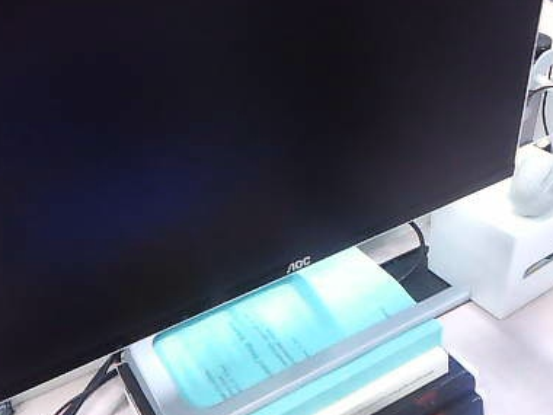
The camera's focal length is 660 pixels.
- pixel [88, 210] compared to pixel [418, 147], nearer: Pixel [88, 210].
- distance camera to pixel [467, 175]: 0.63 m.
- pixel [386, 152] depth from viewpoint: 0.56 m.
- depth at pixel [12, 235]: 0.42 m.
